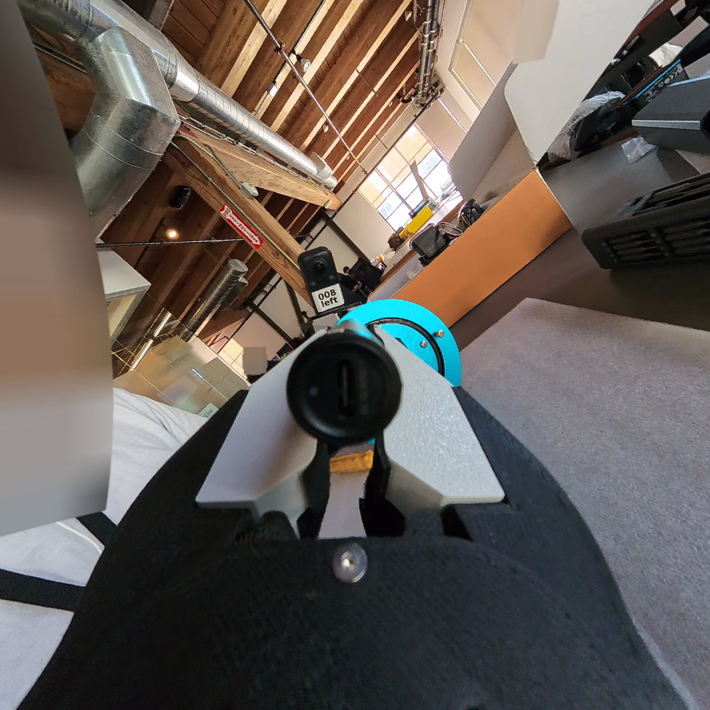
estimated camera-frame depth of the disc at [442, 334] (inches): 9.6
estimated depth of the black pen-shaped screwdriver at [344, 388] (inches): 2.2
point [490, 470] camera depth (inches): 2.7
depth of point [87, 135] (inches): 70.0
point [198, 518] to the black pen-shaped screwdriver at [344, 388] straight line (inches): 1.6
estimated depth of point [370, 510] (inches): 8.5
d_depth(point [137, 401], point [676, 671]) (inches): 12.4
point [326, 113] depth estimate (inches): 181.6
